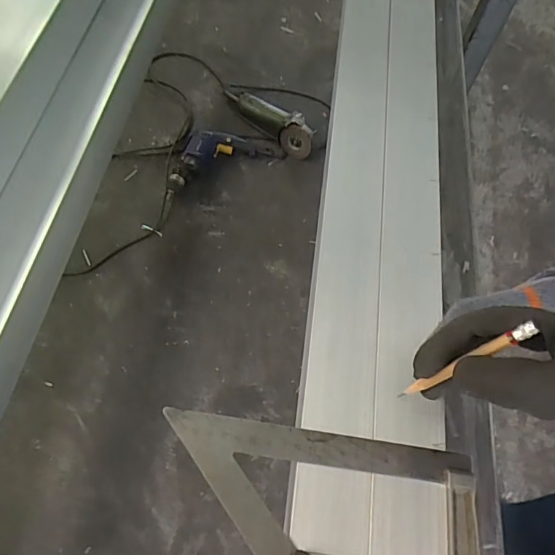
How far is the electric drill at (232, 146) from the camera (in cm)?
129.0
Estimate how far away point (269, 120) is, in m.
1.300
